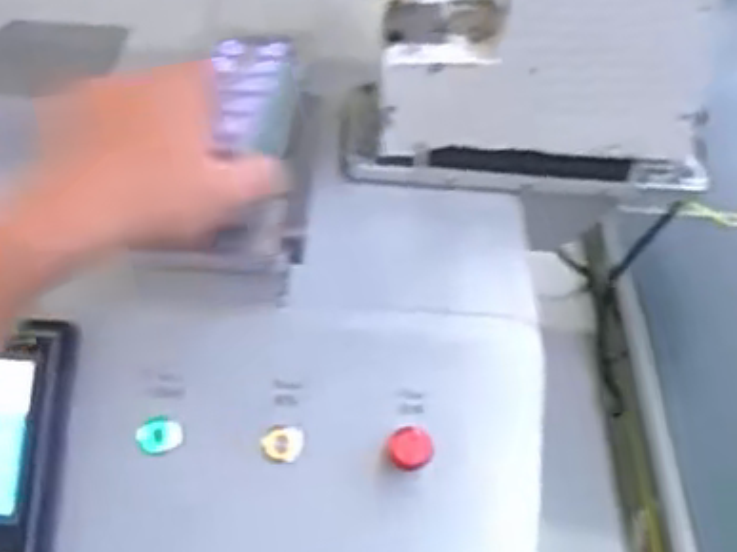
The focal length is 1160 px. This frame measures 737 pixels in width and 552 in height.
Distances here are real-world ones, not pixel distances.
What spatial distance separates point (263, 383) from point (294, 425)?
0.030 meters

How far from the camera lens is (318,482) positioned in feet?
2.091

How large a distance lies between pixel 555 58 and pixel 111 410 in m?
0.356

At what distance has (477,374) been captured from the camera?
2.117 feet

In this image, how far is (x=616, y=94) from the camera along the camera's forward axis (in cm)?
77.2

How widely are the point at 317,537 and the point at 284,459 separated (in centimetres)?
4.8

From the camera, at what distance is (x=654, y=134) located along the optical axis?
30.84 inches

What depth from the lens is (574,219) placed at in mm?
886

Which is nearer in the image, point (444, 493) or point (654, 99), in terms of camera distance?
point (444, 493)

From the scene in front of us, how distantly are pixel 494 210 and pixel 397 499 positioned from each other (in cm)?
25.1

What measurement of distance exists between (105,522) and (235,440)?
0.086 meters

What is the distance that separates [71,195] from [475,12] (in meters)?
0.338

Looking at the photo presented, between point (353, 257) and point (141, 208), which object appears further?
point (353, 257)

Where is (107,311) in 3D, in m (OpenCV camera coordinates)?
(-0.151, 0.020, 0.664)

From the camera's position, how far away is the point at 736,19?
116.7cm

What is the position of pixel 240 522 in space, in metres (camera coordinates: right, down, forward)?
(-0.071, 0.137, 0.633)

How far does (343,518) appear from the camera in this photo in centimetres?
63.0

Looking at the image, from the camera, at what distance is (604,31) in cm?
75.1

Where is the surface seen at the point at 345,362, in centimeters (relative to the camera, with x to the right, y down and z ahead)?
(-1.3, 5.0, 65.7)

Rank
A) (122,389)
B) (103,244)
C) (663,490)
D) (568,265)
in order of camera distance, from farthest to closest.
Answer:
(568,265) > (663,490) > (122,389) > (103,244)

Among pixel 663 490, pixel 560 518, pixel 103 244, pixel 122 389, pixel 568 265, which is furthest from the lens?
pixel 568 265

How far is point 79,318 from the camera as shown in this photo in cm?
66.0

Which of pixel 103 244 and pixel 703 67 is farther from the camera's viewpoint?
pixel 703 67
